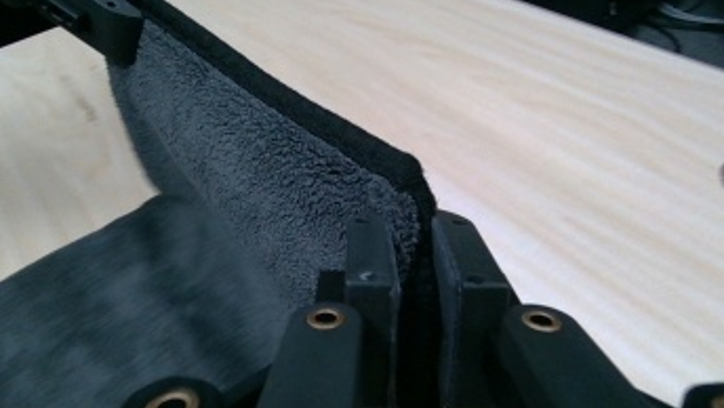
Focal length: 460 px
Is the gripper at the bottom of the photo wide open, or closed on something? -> The gripper is closed on something.
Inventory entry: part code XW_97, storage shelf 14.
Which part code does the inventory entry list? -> The inventory entry lists part code XW_97.
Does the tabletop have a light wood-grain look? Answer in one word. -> Yes
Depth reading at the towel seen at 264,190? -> 13.8cm
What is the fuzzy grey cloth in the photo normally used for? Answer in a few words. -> Drying or wiping things.
